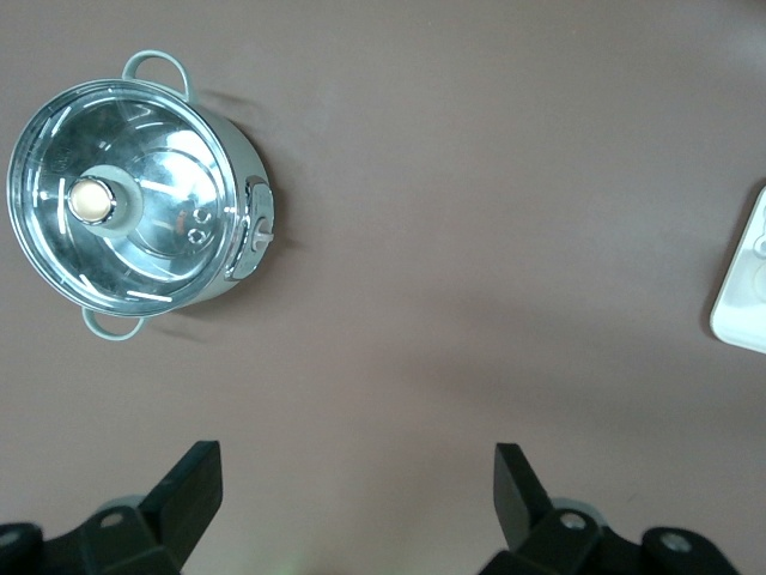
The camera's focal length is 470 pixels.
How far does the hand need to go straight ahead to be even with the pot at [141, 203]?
29 cm
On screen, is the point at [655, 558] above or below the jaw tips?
below
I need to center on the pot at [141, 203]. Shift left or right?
left
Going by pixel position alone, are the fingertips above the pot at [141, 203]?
no
